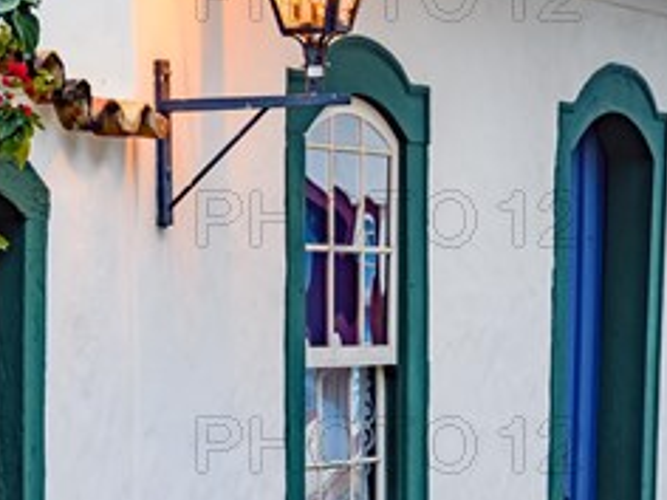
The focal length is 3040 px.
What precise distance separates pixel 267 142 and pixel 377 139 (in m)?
0.91

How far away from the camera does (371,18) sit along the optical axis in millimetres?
10393

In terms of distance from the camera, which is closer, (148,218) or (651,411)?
(148,218)

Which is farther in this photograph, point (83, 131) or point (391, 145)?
point (391, 145)

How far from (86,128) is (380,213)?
6.93 ft

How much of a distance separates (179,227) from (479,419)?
2.41 metres

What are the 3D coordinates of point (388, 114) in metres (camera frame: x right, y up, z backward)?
(0.19, 0.47, -10.57)

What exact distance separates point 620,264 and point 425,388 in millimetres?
2415

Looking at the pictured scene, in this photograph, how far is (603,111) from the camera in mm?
12449

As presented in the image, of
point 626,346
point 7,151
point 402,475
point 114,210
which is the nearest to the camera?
point 7,151

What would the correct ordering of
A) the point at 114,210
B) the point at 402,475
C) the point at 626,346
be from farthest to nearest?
the point at 626,346
the point at 402,475
the point at 114,210

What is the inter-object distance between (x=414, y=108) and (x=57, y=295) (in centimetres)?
226

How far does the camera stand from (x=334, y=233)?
34.1 feet

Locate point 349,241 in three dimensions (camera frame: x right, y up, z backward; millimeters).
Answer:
(54, 29, -10495)

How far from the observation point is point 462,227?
36.7 feet

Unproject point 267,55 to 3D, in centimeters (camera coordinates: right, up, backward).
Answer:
(-21, 63, -979)

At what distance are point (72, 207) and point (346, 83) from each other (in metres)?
1.64

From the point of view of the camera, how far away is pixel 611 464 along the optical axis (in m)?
13.1

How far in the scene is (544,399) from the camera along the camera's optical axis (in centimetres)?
1204

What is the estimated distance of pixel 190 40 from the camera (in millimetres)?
9345

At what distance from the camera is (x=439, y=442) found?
1106 centimetres

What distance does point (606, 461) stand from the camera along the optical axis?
13119mm
